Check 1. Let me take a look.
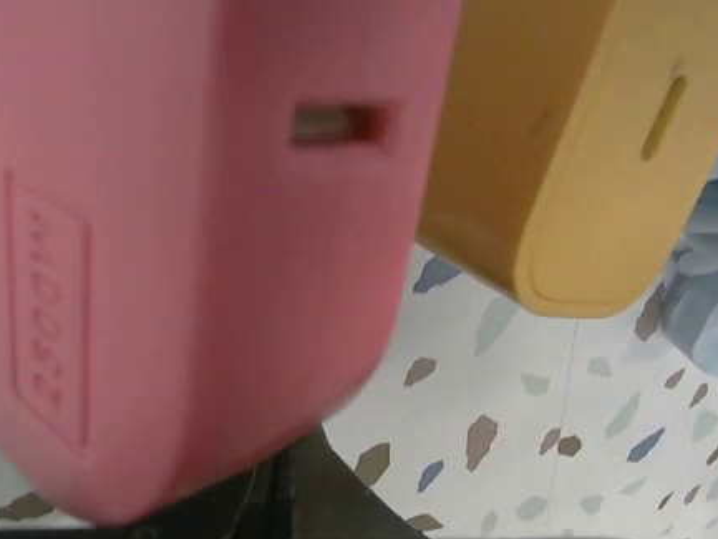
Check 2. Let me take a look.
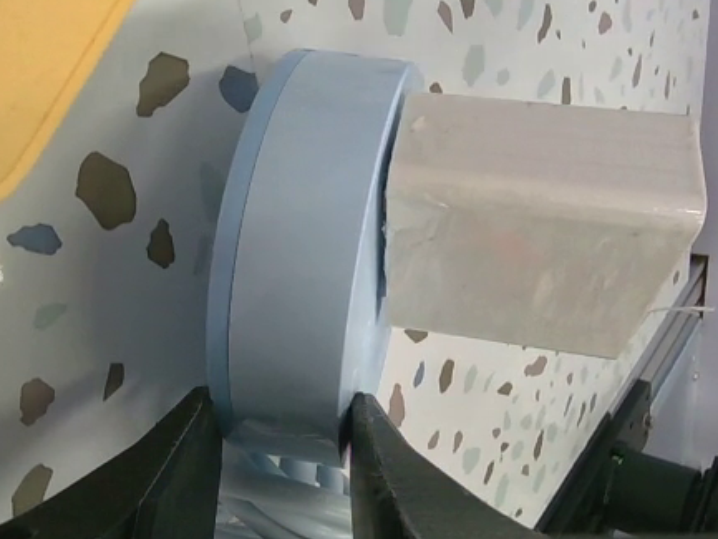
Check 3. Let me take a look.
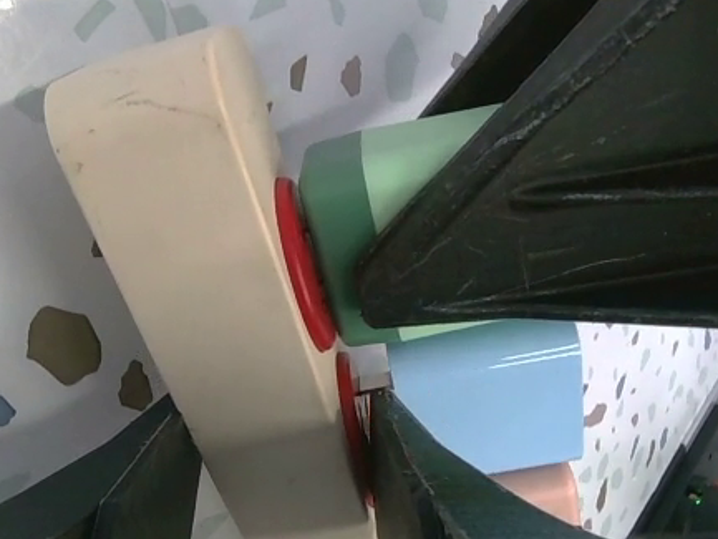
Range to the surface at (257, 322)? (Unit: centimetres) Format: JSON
{"answer_cm": 11.2}
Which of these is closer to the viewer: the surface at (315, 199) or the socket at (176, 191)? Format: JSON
{"answer": "socket at (176, 191)"}
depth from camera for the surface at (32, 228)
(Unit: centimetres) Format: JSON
{"answer_cm": 12.7}
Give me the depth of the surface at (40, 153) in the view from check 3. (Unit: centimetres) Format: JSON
{"answer_cm": 12.6}
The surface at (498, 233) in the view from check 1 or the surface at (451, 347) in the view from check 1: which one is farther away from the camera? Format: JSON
{"answer": "surface at (451, 347) in the view from check 1"}
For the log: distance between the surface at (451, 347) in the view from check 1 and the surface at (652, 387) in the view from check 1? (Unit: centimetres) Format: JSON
{"answer_cm": 10.5}
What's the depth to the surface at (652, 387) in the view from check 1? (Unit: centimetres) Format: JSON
{"answer_cm": 23.7}
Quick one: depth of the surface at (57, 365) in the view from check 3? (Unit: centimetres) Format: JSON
{"answer_cm": 13.4}
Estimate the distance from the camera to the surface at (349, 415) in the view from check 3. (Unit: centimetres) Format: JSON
{"answer_cm": 13.3}
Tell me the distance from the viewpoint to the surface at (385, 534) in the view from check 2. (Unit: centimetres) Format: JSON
{"answer_cm": 8.5}
